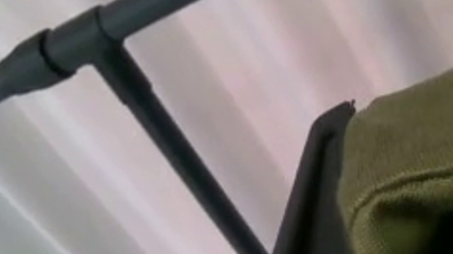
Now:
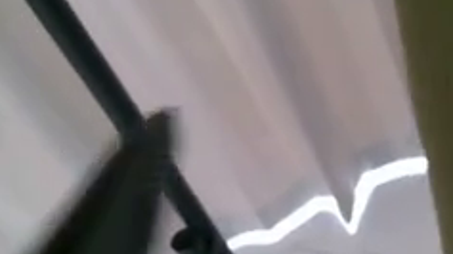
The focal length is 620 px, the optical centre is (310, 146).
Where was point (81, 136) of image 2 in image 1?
[273, 220]
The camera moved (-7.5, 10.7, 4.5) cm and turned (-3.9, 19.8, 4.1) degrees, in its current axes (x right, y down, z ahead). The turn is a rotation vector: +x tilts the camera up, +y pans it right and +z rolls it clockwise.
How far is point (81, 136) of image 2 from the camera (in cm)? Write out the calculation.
Match in image 1: (273, 220)
Lens distortion: small
With the camera's turn undone = (273, 220) rotated by (3.9, -19.8, -4.1) degrees = (50, 192)
Disparity in y = 192 − 136 = 56 px
Pixels from centre = 192 − 146 = 46 px
Depth = (focal length × move down − pixels from centre × move ahead) ÷ disparity = (620 × 10.7 − 46 × 4.5) ÷ 56 = (6634 − 207) ÷ 56 = 6427 ÷ 56 = 114.8 cm
